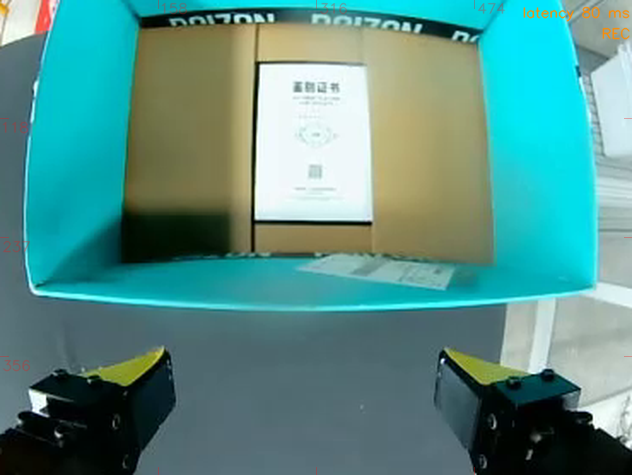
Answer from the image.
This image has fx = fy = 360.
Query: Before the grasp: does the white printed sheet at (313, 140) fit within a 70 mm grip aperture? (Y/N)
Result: N.
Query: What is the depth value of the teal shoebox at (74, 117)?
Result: 238 mm.
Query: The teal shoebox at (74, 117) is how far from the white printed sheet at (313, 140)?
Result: 224 mm.
